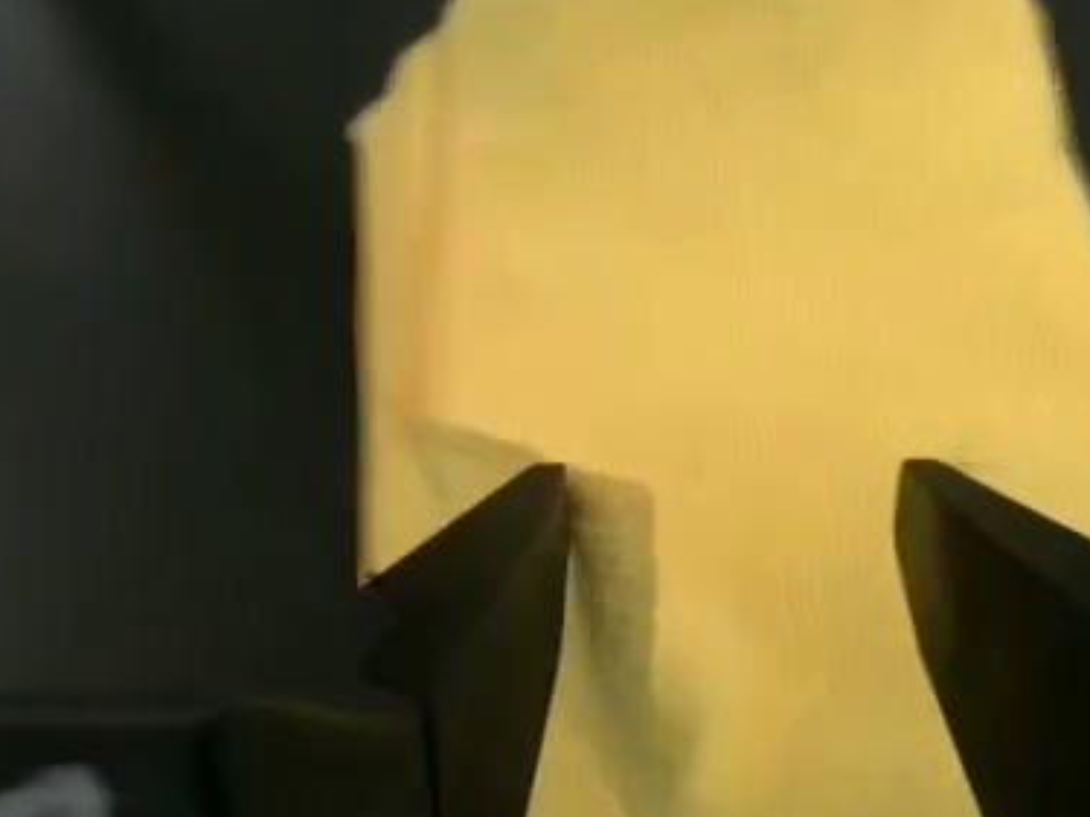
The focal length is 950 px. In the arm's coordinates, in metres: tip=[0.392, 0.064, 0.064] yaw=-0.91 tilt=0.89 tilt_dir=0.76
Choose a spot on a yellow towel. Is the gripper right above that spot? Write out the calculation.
Yellow towel: at (742, 277)
Spot straight below the gripper: (748, 635)
Offset right in the picture ≈ 0.003 m
Offset up in the picture ≈ 0.074 m
Picture right, in the arm's axes = (cos(yaw), sin(yaw)) = (cos(-0.91), sin(-0.91)) = (0.614, -0.790)
Picture up, in the arm's axes = (-sin(yaw), cos(yaw)) = (0.790, 0.614)
Move = offset right × picture right + offset up × picture up = 0.003 × (0.614, -0.790) + 0.074 × (0.790, 0.614) = (0.060, 0.043) m
Target = tip + move = (0.392, 0.064) + (0.060, 0.043) = (0.452, 0.107) m
Distance to move = √(0.060² + 0.043²) = 0.074 m
Lined up (within 0.02 m)? 0.074 ≥ 0.02, so no
